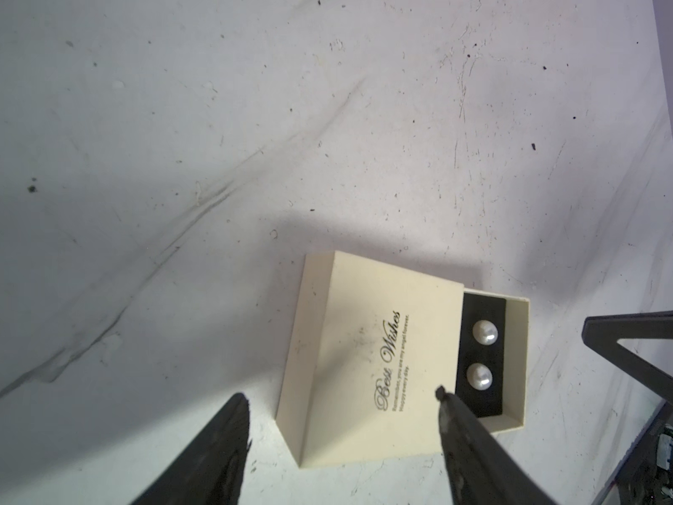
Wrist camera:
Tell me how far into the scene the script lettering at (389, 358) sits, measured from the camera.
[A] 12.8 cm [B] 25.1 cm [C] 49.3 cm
[A] 12.8 cm
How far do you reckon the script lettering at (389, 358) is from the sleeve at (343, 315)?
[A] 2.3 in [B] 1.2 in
[B] 1.2 in
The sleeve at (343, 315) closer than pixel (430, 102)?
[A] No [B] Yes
[B] Yes
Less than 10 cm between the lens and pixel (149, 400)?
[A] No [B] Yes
[A] No
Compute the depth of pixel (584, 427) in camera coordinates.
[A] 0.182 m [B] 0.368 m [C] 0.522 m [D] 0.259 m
[D] 0.259 m
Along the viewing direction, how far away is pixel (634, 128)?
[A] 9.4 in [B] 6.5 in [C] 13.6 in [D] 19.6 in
[C] 13.6 in
